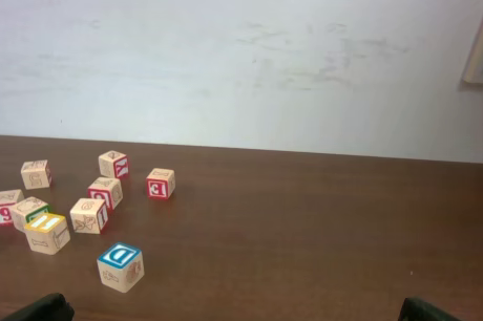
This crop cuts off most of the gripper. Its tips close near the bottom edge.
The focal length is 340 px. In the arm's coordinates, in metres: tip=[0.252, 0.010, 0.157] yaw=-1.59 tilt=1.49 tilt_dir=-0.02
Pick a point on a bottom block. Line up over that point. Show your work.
Bottom block: at (120, 262)
Spot straight below the gripper: below the picture
Offset right in the picture ≈ -0.100 m
Offset up in the picture ≈ 0.172 m
Picture right, in the arm's axes = (cos(yaw), sin(yaw)) = (cos(-1.59), sin(-1.59)) = (-0.019, -1.000)
Picture up, in the arm's axes = (-sin(yaw), cos(yaw)) = (1.000, -0.019)
Move = offset right × picture right + offset up × picture up = -0.100 × (-0.019, -1.000) + 0.172 × (1.000, -0.019) = (0.174, 0.097) m
Target = tip + move = (0.252, 0.010) + (0.174, 0.097) = (0.426, 0.107) m
Length of the move = √(0.174² + 0.097²) = 0.199 m
Lined up before moving (within 0.02 m)? 0.199 ≥ 0.02, so no
